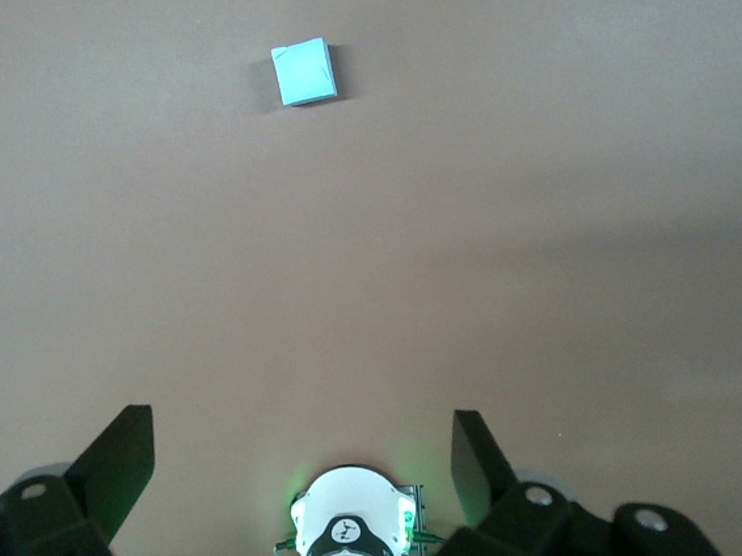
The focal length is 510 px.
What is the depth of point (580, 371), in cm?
70.0
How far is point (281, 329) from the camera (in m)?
0.710
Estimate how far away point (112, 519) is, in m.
0.123
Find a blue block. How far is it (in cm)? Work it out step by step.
Position in the image: (303, 64)
Edge pixels: (298, 43), (311, 101)
Size in the image = √((311 − 298)² + (101 − 43)²) = 59 px
Physical size ≈ 6.3 cm
Depth = focal length × physical size / size in the image = 510 × 6.3 / 59 = 54.5 cm
